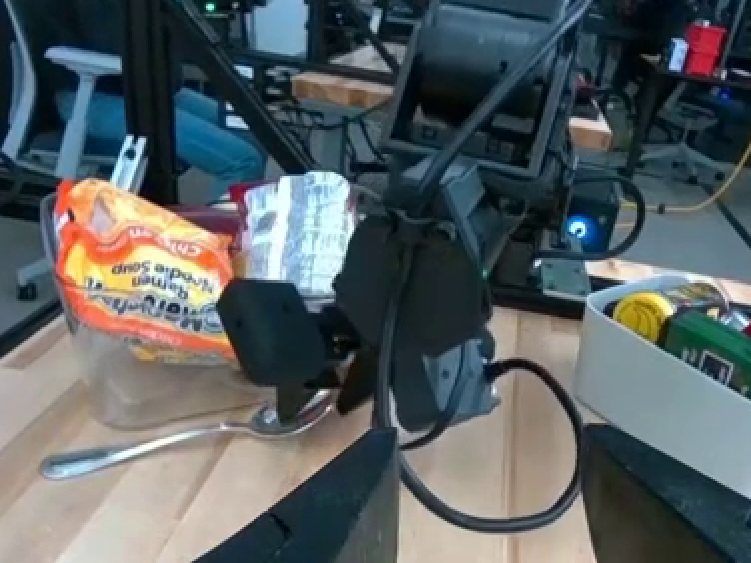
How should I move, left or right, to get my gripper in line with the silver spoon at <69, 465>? Left, I think.
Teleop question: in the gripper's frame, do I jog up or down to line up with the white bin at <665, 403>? It's down.
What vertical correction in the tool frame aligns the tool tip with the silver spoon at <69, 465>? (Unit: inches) Move 5.7 inches down.
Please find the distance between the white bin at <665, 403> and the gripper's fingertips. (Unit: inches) That's about 14.8 inches.
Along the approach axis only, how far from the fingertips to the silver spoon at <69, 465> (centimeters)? It's 24.4 centimeters.
